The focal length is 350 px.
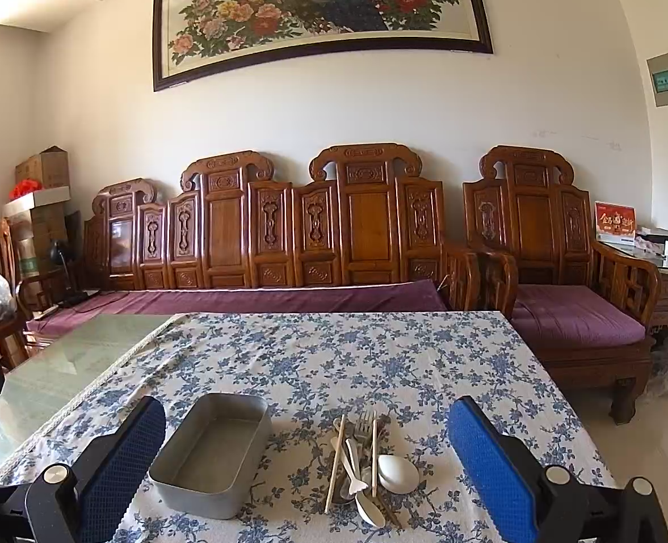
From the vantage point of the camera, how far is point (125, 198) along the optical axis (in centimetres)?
177.4

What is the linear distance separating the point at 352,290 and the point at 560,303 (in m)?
0.884

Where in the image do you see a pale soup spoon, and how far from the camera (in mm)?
(398, 473), 387 mm

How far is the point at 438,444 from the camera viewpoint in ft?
1.498

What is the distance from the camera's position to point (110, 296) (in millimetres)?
1662

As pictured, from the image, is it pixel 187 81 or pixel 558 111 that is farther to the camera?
pixel 187 81

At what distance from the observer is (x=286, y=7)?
142.9 cm

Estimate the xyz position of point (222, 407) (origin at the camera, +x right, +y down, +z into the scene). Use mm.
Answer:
(-183, 223, 527)

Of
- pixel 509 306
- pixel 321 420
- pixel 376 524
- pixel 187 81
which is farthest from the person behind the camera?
pixel 187 81

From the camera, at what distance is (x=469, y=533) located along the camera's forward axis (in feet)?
0.971

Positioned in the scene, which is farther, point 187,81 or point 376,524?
point 187,81

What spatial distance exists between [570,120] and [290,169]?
150.0 cm

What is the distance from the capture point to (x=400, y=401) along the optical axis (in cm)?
57.2

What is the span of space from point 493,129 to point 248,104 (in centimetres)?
121.9

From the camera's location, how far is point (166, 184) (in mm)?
1767

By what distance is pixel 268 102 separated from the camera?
1.600 meters

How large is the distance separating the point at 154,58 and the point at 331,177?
129.7cm

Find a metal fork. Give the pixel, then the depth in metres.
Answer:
[364,422], 0.520 metres

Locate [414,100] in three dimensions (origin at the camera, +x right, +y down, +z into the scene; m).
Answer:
(0.392, -0.822, 1.508)
